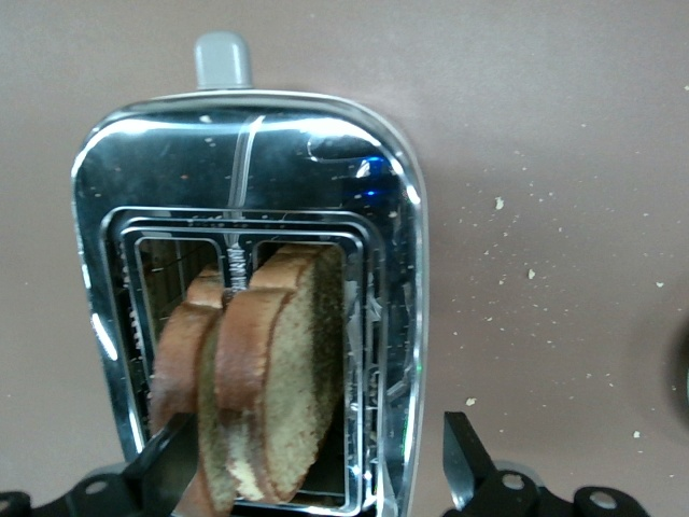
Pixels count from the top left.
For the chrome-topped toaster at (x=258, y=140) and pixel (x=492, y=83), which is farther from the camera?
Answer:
pixel (x=492, y=83)
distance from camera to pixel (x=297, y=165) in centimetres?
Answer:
15.2 cm
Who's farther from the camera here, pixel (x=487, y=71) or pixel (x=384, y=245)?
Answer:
pixel (x=487, y=71)
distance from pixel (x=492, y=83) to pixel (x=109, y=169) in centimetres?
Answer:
25.8 cm
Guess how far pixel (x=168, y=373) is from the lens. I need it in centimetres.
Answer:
15.8 cm
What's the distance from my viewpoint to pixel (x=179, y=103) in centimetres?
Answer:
15.6 cm
